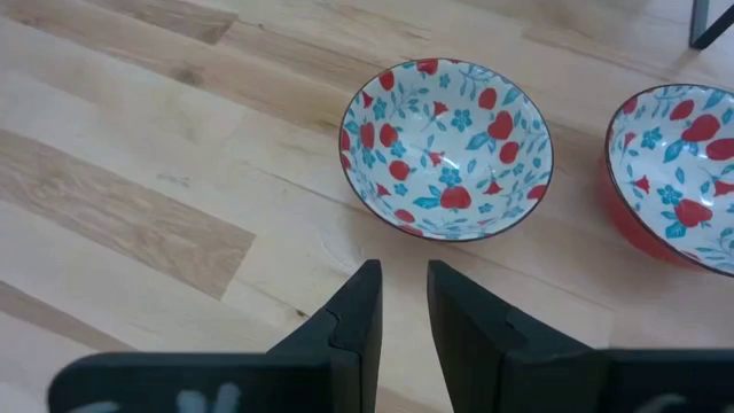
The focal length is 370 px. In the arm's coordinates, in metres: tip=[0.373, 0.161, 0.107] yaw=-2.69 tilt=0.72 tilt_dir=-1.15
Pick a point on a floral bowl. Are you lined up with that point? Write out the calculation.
Floral bowl: pixel (447, 148)
Where the gripper would land if it went straight down: (380, 312)
Gap right in the picture ≈ 0.047 m
Gap up in the picture ≈ 0.108 m
Picture right, in the arm's axes = (cos(yaw), sin(yaw)) = (cos(-2.69), sin(-2.69)) = (-0.900, -0.436)
Picture up, in the arm's axes = (-sin(yaw), cos(yaw)) = (0.436, -0.900)
Move = gap right × picture right + gap up × picture up = 0.047 × (-0.900, -0.436) + 0.108 × (0.436, -0.900) = (0.005, -0.118) m
New position = tip + move = (0.373, 0.161) + (0.005, -0.118) = (0.378, 0.043) m
Length of the move = √(0.005² + (-0.118)²) = 0.118 m
Lined up (within 0.02 m)? 0.118 ≥ 0.02, so no
